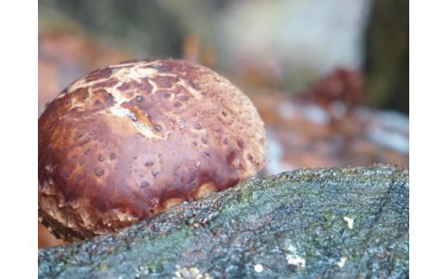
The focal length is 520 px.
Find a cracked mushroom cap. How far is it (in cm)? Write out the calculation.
Position in the image: (142, 144)
Edges: (39, 179), (254, 108)
Apparent size = sqrt((254 - 39)**2 + (179 - 108)**2) = 226 px
Real size ~ 5.6 cm
Depth = focal length * real size / apparent size = 520 * 5.6 / 226 = 12.9 cm
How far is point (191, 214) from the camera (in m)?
0.115
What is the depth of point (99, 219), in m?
0.126
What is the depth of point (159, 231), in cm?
11.2
